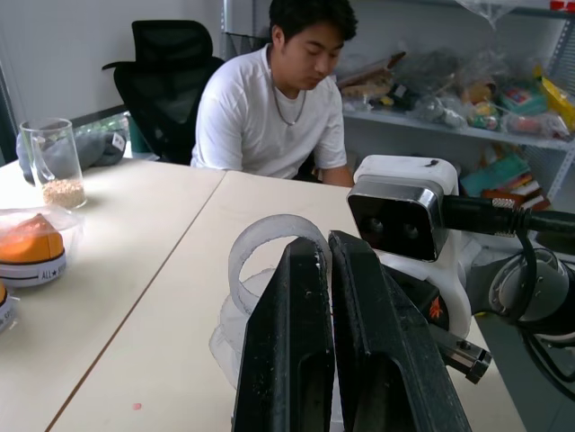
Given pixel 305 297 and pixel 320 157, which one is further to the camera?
pixel 320 157

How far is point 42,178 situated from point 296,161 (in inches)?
27.13

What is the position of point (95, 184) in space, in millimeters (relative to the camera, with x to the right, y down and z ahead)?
(-331, -58, 601)

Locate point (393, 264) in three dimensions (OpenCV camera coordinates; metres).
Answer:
(0.056, 0.025, 0.190)

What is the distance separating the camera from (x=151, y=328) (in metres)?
0.35

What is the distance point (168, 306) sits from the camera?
38.0 centimetres

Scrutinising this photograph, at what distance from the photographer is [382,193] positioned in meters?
0.16

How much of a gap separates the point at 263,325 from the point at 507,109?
1654 mm

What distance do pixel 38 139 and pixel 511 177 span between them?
155.1cm

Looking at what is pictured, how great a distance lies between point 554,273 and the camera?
0.25m

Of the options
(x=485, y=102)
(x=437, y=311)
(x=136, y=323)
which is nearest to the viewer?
(x=437, y=311)

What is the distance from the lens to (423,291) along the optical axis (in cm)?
16.7

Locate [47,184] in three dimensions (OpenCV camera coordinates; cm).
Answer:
(-35.0, -4.9, 50.4)

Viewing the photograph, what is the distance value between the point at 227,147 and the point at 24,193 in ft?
1.59

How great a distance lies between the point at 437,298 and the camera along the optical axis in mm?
168

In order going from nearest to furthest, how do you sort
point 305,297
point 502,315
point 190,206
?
point 305,297 → point 502,315 → point 190,206

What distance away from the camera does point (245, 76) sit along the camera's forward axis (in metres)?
0.90

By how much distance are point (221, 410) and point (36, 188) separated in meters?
0.49

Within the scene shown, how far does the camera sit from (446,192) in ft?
0.49

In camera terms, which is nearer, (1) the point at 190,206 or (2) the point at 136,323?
(2) the point at 136,323

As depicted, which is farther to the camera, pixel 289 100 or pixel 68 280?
pixel 289 100

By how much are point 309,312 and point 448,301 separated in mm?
142

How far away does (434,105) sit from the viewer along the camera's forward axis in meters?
1.41
